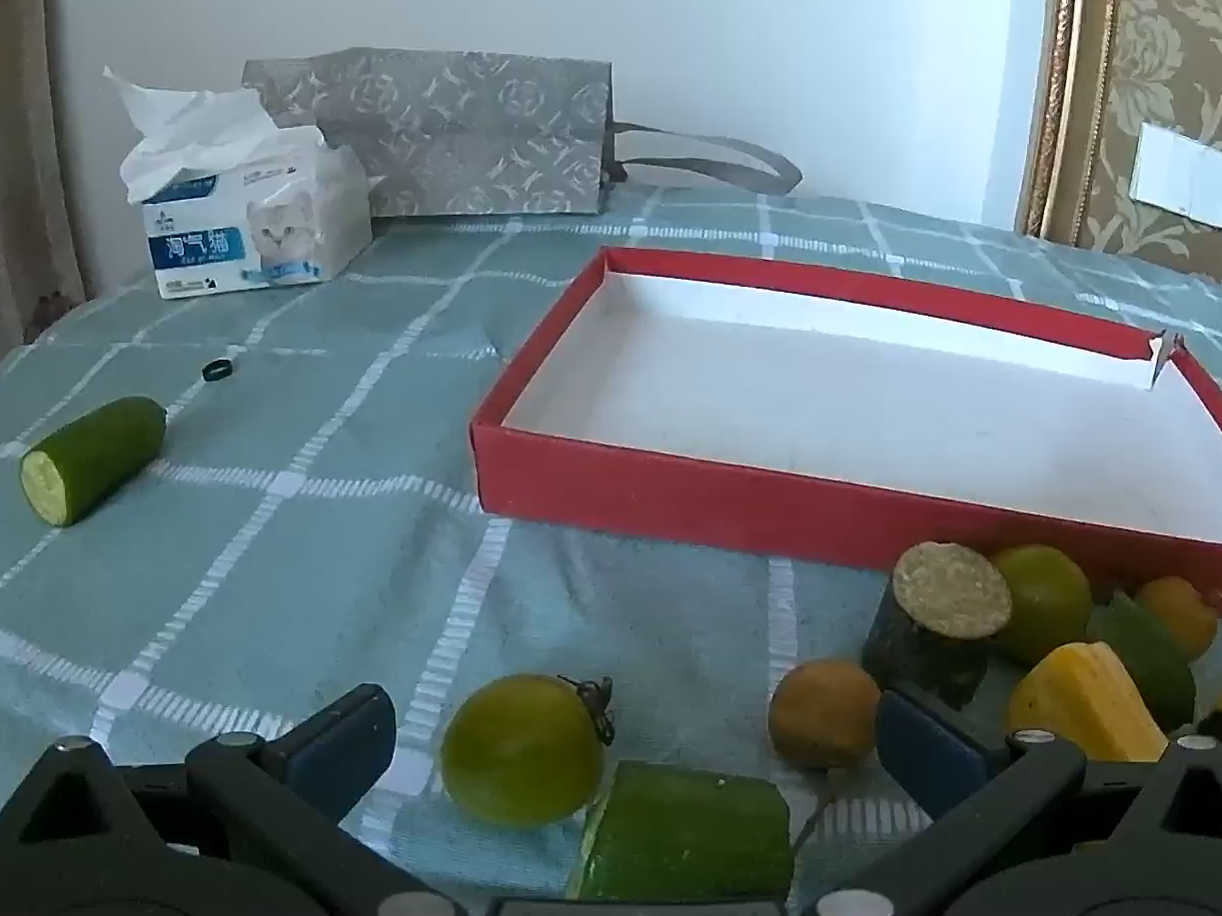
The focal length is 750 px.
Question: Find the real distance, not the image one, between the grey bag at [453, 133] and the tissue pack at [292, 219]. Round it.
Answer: Around 16 centimetres.

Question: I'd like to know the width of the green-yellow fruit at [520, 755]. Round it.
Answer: Around 3 centimetres.

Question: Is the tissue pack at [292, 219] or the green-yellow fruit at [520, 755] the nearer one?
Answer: The green-yellow fruit.

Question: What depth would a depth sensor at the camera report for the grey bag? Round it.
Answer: Around 48 centimetres.

